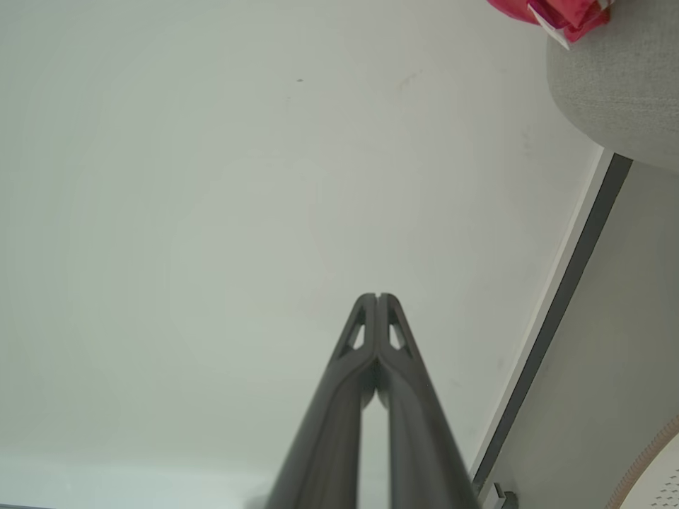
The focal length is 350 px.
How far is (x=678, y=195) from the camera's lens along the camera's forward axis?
0.435 m

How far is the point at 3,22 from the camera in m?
0.517

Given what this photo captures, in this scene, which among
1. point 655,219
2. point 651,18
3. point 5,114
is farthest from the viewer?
point 5,114

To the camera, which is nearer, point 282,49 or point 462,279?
point 282,49

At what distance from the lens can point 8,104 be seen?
0.572m

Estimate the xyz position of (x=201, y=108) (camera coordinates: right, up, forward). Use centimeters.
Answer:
(-21.4, 22.7, 56.1)

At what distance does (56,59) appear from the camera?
0.538 m

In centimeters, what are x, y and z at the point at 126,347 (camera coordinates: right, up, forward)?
(-44.4, -19.5, 76.7)

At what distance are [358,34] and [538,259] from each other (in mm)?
500

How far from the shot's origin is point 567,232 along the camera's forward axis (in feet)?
1.948

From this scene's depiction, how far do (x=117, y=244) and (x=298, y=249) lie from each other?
1.094 ft

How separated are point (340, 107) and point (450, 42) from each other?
0.615 ft

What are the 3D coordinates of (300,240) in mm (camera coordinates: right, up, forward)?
(-70, 26, 651)

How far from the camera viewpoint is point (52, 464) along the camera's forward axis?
3.026ft

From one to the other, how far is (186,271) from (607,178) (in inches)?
31.05

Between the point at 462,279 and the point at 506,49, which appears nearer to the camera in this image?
the point at 506,49

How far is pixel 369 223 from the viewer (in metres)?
0.623

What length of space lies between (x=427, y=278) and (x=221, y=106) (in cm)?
46.1

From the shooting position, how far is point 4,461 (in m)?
0.926

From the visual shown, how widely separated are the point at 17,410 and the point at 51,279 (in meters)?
0.395

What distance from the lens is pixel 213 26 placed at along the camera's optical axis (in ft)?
1.659

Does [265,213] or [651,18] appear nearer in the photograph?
[651,18]

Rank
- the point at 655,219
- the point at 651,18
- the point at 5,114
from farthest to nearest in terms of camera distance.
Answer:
the point at 5,114, the point at 655,219, the point at 651,18
